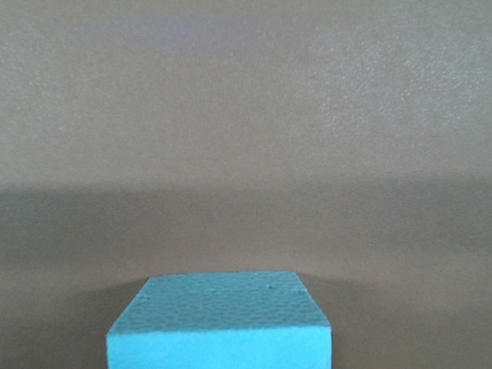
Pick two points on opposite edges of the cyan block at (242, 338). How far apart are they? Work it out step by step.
Physical span ~ 5.6 cm
Edges: (106, 342), (329, 336)
Span in pixels = sqrt((329 - 106)**2 + (342 - 336)**2) = 223 px
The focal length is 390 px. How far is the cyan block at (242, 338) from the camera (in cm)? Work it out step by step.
Depth = focal length * physical span / span in pixels = 390 * 5.6 / 223 = 9.8 cm
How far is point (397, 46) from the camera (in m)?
0.148
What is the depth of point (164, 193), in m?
0.152
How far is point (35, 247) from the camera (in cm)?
15.3
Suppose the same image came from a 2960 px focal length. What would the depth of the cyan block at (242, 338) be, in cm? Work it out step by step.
Depth = focal length * physical span / span in pixels = 2960 * 5.6 / 223 = 74.3 cm
